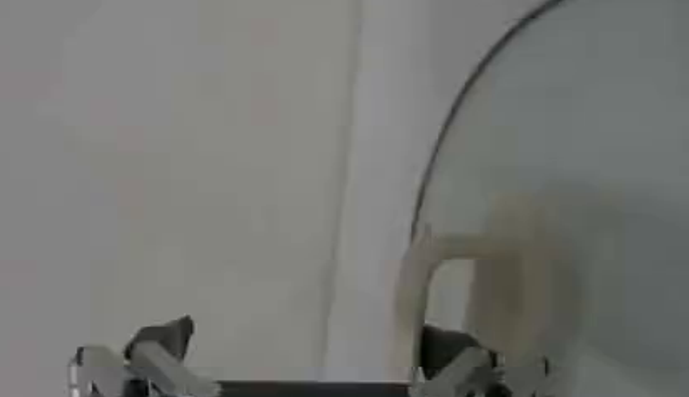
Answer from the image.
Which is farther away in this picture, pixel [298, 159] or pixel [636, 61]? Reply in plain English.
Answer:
My answer is pixel [298, 159].
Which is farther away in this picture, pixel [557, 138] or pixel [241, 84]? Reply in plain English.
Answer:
My answer is pixel [241, 84].
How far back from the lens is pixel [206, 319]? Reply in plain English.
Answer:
Approximately 525 mm.
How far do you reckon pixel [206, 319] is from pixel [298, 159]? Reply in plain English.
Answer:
178 mm
